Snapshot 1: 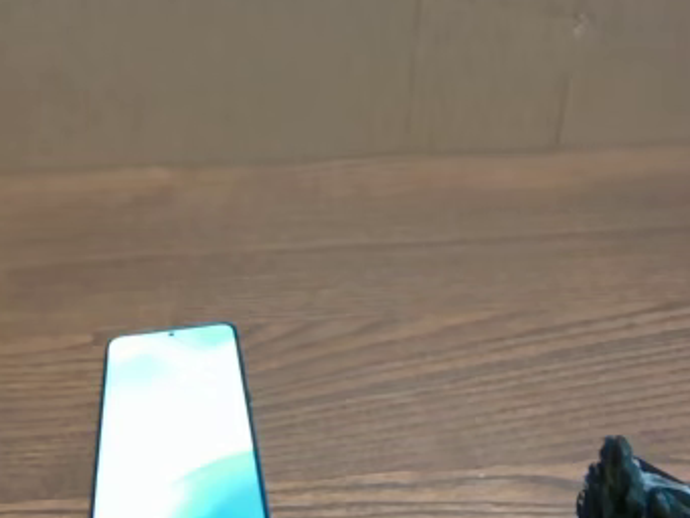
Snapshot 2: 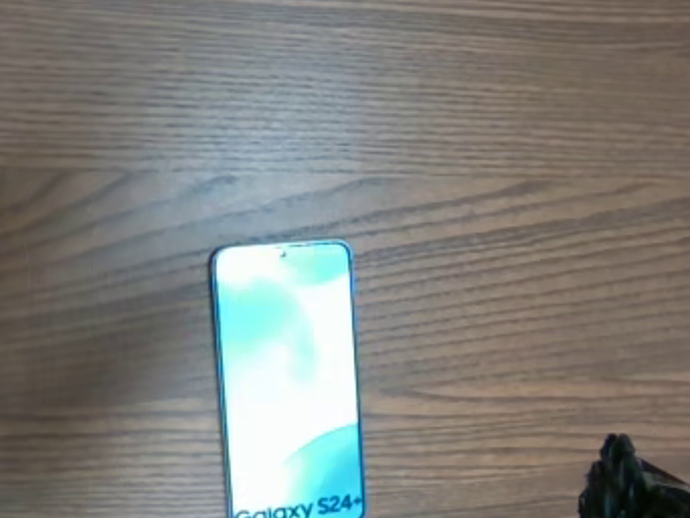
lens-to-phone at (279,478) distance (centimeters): 35.1
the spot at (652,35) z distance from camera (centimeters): 42.0
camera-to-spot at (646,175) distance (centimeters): 42.3
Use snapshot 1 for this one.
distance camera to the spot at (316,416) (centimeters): 33.8
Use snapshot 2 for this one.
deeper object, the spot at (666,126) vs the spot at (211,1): spot at (666,126)
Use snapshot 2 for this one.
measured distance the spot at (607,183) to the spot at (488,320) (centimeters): 11.4
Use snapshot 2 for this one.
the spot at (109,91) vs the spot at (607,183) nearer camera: spot at (109,91)
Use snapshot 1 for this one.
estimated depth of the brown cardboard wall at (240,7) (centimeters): 55.0
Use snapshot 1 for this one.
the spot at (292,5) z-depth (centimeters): 55.5
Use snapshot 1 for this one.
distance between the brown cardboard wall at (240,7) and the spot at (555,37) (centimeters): 28.2
